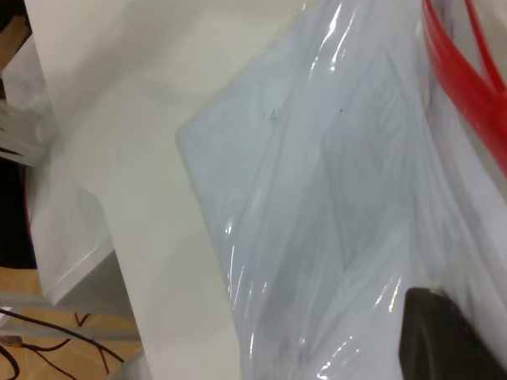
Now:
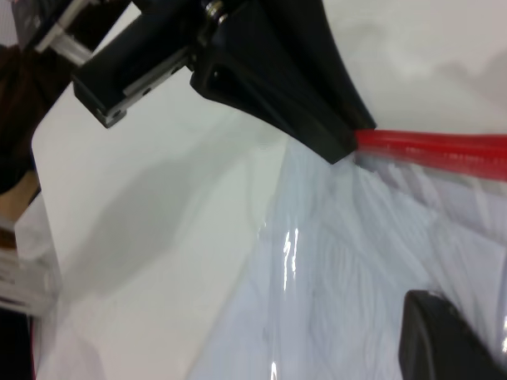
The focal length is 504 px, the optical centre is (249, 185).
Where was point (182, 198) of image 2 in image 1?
[198, 42]
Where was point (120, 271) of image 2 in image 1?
[125, 122]
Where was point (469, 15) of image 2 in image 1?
out of view
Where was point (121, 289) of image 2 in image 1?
[126, 142]
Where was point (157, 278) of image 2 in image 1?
[168, 132]
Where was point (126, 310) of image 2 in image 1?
[132, 165]
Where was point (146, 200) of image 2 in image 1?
[155, 43]
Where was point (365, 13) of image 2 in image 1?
out of view
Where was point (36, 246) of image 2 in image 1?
[28, 95]
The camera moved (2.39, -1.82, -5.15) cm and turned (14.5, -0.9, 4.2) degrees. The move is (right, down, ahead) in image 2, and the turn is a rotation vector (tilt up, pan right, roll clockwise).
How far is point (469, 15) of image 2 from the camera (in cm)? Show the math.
Same point in image 1: out of view, so can't triangulate
Estimated depth ≈ 34.3 cm
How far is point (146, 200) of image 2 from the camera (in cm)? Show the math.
Same point in image 1: (155, 43)
Lens distortion: small
Corrected for the turn = (155, 43) rotated by (-14.5, 0.9, -4.2) degrees = (161, 181)
Parallax in y = 181 - 200 = -19 px
Pixels from centre = 181 - 185 = -4 px
Depth = (focal length · move down - pixels from centre · move ahead) / parallax = (504 · (-1.82) - (-4) · (-5.15)) / (-19) = (-917.28 - 20.6) / (-19) = -937.88 / (-19) = 49.4 cm
